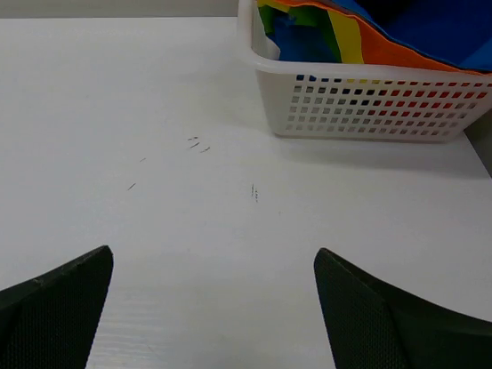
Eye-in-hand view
Right now, the shorts located at [351, 36] is 235 mm from the gripper tips.
To bring the tool in line with the basket located at [378, 107], nudge it right.
Projected onto the approach axis, the distance from the fingertips to the basket located at [378, 107] comes to 194 mm.
